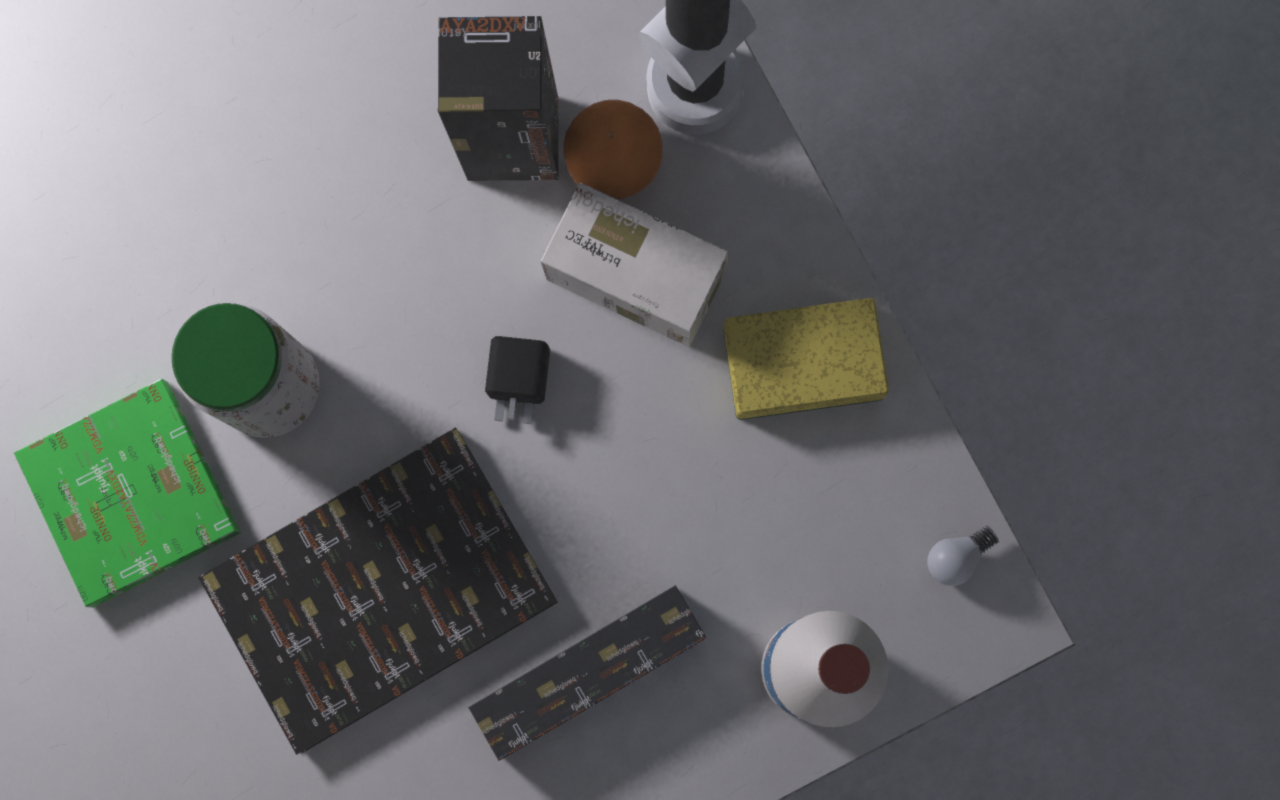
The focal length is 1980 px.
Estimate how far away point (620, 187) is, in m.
1.488
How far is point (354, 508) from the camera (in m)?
1.493
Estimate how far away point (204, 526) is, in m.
1.491
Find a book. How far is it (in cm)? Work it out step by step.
Pixel: (377, 590)
Edges: (247, 666), (507, 515)
Size in pixels = sqrt((507 - 247)^2 + (666 - 515)^2) = 301 px
Actual size: about 22.4 cm
Depth = focal length * actual size / size in pixels = 1980 * 22.4 / 301 = 147.3 cm
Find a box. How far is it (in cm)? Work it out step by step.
Pixel: (634, 264)
Edges: (557, 228), (711, 301)
Size in pixels = sqrt((711 - 557)^2 + (301 - 228)^2) = 170 px
Actual size: about 12.7 cm
Depth = focal length * actual size / size in pixels = 1980 * 12.7 / 170 = 147.9 cm
